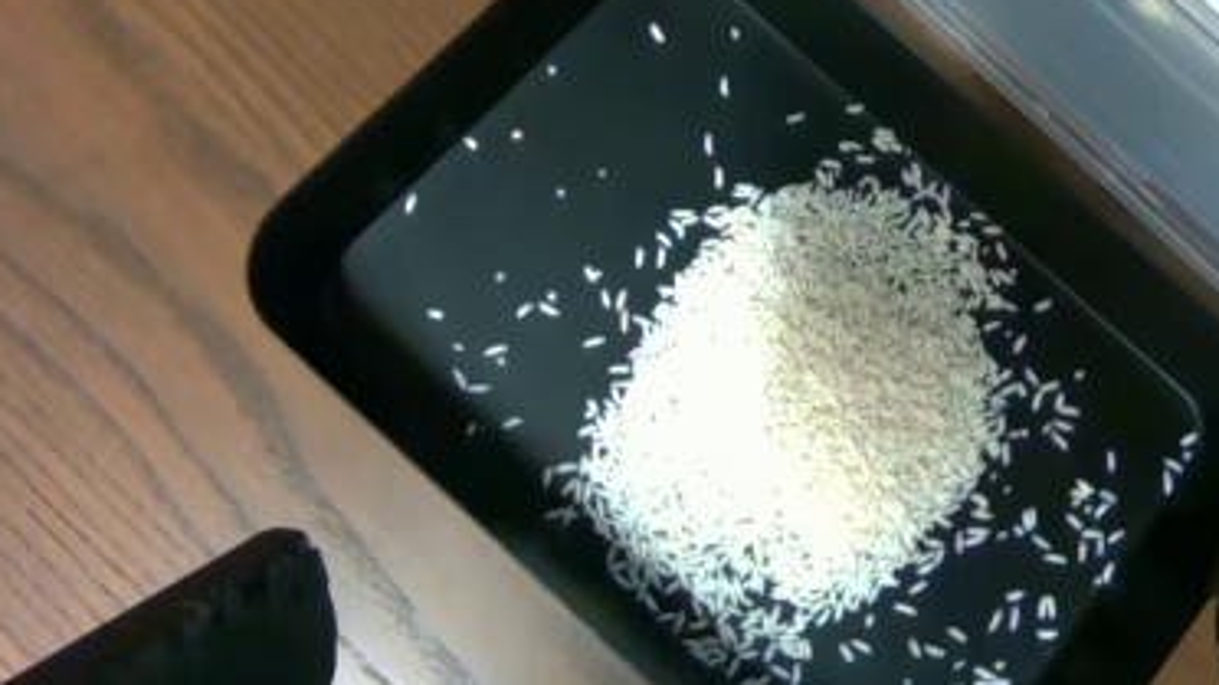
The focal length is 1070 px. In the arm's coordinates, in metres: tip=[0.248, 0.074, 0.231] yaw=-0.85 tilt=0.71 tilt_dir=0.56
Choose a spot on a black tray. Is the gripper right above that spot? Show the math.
Black tray: pixel (539, 204)
Going straight down, the gripper lands at: (649, 502)
Gap right in the image: about -0.039 m
Gap up in the image: about 0.092 m
Image right, in the arm's axes = (cos(yaw), sin(yaw)) = (cos(-0.85), sin(-0.85)) = (0.660, -0.751)
Image up, in the arm's axes = (-sin(yaw), cos(yaw)) = (0.751, 0.660)
Move = gap right * image right + gap up * image up = -0.039 * (0.660, -0.751) + 0.092 * (0.751, 0.660) = (0.043, 0.090) m
Goal = tip + move = (0.248, 0.074) + (0.043, 0.090) = (0.291, 0.164) m
Distance to move = sqrt(0.043^2 + 0.090^2) = 0.100 m
Lined up (within 0.02 m)? 0.100 >= 0.02, so no
